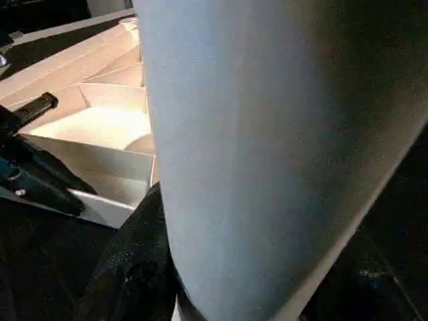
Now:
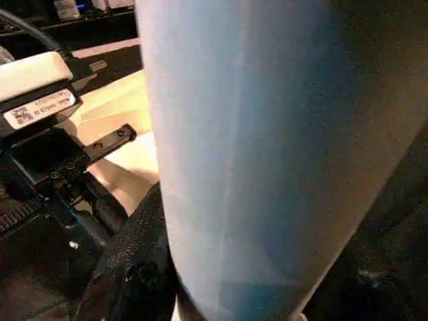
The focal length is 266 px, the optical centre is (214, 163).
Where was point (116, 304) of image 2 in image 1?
on the gripper
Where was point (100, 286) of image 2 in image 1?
on the gripper
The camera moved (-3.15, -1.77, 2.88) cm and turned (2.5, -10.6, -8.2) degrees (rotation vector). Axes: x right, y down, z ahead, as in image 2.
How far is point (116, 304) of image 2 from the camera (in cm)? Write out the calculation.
Same point in image 1: it moves with the camera, so can't triangulate
Depth ≈ 5.7 cm
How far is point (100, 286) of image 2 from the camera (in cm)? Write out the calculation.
Same point in image 1: it moves with the camera, so can't triangulate
Depth ≈ 6.1 cm
